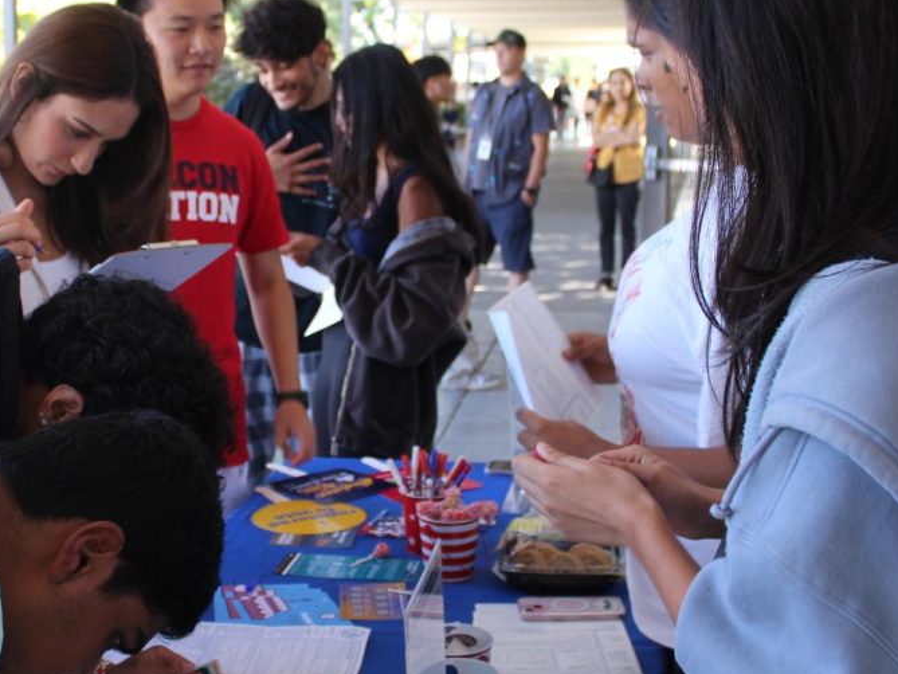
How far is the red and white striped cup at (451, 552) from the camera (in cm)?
202.7
